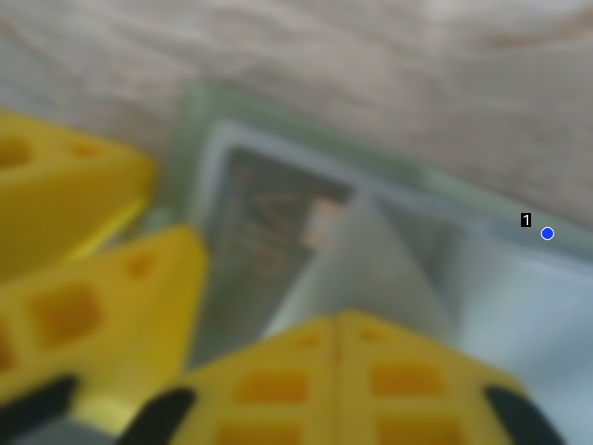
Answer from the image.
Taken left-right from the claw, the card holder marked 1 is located 4 cm right.
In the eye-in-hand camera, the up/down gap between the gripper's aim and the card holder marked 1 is 2 cm up.
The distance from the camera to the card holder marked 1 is 9 cm.
